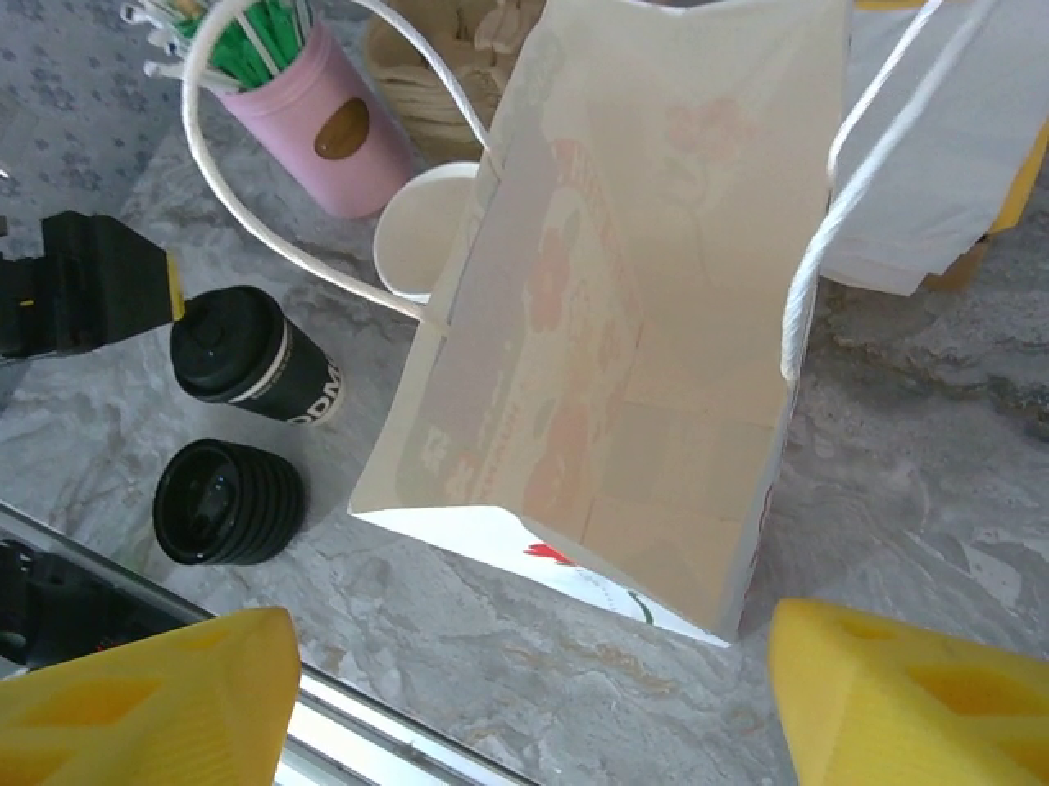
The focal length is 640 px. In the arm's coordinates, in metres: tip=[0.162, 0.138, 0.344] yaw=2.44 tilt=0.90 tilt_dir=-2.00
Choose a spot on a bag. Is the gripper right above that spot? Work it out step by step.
Bag: at (640, 311)
Spot straight below the gripper: (712, 661)
Offset right in the picture ≈ -0.018 m
Offset up in the picture ≈ 0.228 m
Picture right, in the arm's axes = (cos(yaw), sin(yaw)) = (cos(2.44), sin(2.44)) = (-0.764, 0.645)
Picture up, in the arm's axes = (-sin(yaw), cos(yaw)) = (-0.645, -0.764)
Move = offset right × picture right + offset up × picture up = -0.018 × (-0.764, 0.645) + 0.228 × (-0.645, -0.764) = (-0.133, -0.186) m
New position = tip + move = (0.162, 0.138) + (-0.133, -0.186) = (0.029, -0.048) m
Length of the move = √((-0.133)² + (-0.186)²) = 0.229 m
Lined up (within 0.02 m)? 0.229 ≥ 0.02, so no
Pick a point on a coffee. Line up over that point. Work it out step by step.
Coffee: at (254, 364)
Spot straight below the gripper: (712, 661)
Offset right in the picture ≈ -0.268 m
Offset up in the picture ≈ 0.191 m
Picture right, in the arm's axes = (cos(yaw), sin(yaw)) = (cos(2.44), sin(2.44)) = (-0.764, 0.645)
Picture up, in the arm's axes = (-sin(yaw), cos(yaw)) = (-0.645, -0.764)
Move = offset right × picture right + offset up × picture up = -0.268 × (-0.764, 0.645) + 0.191 × (-0.645, -0.764) = (0.082, -0.319) m
New position = tip + move = (0.162, 0.138) + (0.082, -0.319) = (0.244, -0.181) m
Length of the move = √(0.082² + (-0.319)²) = 0.329 m
Lined up before moving (within 0.02 m)? 0.329 ≥ 0.02, so no
